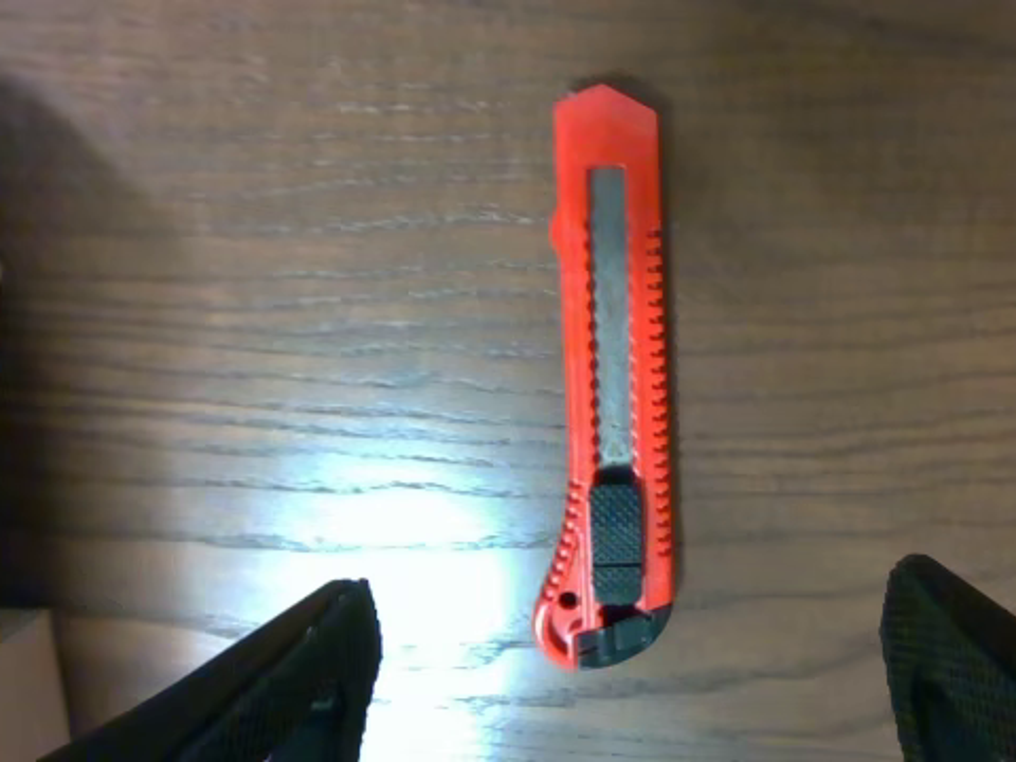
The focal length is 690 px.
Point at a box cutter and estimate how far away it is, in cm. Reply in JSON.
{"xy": [604, 604], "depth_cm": 18.3}
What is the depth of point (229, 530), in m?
0.193
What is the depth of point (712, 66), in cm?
16.3
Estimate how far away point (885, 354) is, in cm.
17.7
